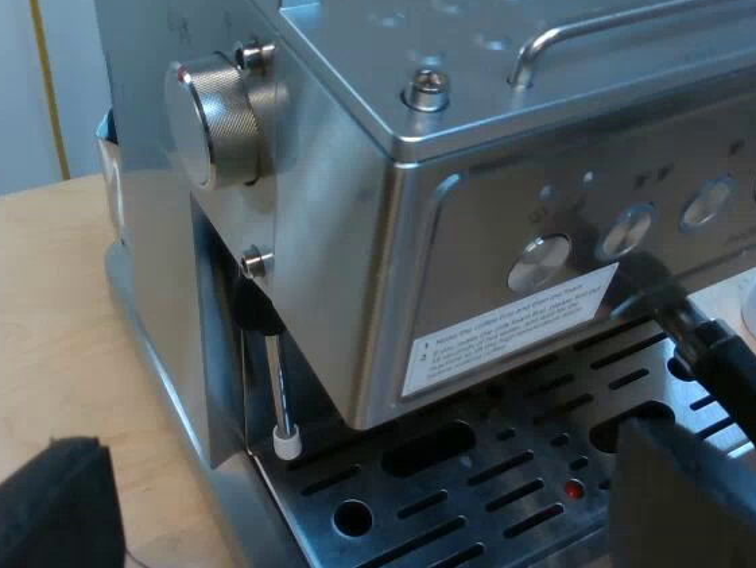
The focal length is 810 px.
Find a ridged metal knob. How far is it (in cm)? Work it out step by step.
Position in the image: (213, 122)
Edge pixels: (200, 60), (226, 185)
Apparent size = sqrt((226 - 200)**2 + (185 - 60)**2) = 128 px
True size ~ 3.5 cm
Distance from the camera = focal length * true size / apparent size = 810 * 3.5 / 128 = 22.1 cm
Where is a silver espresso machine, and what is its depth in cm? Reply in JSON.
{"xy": [426, 200], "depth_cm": 17.5}
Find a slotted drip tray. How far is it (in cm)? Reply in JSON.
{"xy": [473, 493], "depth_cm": 41.4}
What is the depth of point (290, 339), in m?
0.37
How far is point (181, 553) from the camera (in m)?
0.44
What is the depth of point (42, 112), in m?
1.04
